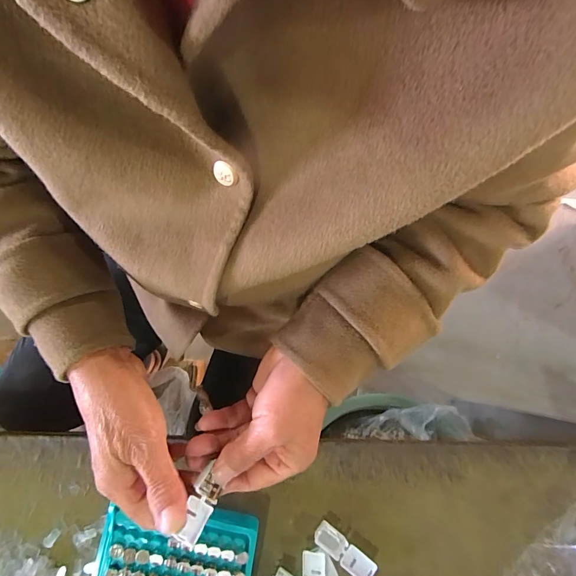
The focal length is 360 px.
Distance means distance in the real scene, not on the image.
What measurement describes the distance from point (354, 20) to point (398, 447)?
0.334m

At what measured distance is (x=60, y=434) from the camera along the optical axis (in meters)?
0.324

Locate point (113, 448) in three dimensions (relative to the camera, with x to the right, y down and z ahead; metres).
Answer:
(-0.113, 0.104, 0.217)

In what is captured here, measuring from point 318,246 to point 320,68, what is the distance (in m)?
0.085

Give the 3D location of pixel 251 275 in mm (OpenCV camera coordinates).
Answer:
(-25, -8, 228)

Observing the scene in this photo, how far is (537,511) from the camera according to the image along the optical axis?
1.127 ft

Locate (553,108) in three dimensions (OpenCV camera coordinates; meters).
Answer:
(0.098, -0.067, 0.148)

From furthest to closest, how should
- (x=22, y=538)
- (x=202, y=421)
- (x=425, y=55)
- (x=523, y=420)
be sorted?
(x=523, y=420)
(x=22, y=538)
(x=202, y=421)
(x=425, y=55)

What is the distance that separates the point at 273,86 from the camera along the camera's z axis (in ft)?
0.560

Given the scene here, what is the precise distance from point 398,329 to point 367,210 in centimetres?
11.1

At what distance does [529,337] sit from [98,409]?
3.961 ft

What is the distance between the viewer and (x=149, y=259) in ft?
0.779

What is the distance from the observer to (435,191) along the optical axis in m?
0.176

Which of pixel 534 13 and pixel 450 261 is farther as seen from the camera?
pixel 450 261

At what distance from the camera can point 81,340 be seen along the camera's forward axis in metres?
0.228

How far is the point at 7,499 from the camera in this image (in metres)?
0.303

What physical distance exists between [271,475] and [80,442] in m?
0.195

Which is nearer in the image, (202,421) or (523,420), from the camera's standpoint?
(202,421)

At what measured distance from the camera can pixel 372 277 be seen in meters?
0.265

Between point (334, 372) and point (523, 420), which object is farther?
point (523, 420)

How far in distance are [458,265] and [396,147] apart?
0.129 metres

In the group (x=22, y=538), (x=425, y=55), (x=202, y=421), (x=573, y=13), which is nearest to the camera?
(x=573, y=13)

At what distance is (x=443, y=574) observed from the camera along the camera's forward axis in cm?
32.7
